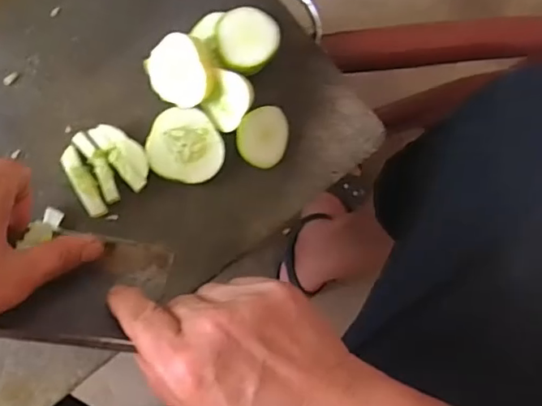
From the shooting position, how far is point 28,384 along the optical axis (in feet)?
1.224

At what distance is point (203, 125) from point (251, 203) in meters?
0.066

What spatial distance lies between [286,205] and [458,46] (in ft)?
0.660

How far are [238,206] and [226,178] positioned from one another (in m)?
0.022

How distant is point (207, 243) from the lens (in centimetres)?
39.3

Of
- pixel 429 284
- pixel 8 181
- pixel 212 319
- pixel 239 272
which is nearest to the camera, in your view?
pixel 212 319

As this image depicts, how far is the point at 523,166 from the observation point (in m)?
0.406

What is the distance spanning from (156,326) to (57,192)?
167 millimetres

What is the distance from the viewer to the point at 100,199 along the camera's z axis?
376mm

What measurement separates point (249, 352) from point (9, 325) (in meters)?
0.137

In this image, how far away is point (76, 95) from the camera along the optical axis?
39.8 centimetres

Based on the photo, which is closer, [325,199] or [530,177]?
[530,177]

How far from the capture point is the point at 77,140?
0.378 meters

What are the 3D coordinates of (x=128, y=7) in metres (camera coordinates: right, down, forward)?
(-0.109, -0.149, 0.406)

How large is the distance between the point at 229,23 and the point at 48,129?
15.4 centimetres

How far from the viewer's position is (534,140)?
0.401 metres

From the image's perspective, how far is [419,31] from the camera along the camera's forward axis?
458mm

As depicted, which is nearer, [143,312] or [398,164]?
[143,312]

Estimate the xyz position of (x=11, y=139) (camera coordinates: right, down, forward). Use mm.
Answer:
(-189, -46, 385)

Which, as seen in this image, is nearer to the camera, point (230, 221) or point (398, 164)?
point (230, 221)

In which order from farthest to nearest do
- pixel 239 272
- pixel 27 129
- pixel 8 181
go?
1. pixel 239 272
2. pixel 27 129
3. pixel 8 181

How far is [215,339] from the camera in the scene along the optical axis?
0.829 ft

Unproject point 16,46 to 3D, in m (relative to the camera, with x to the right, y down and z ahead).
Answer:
(-0.188, -0.116, 0.389)
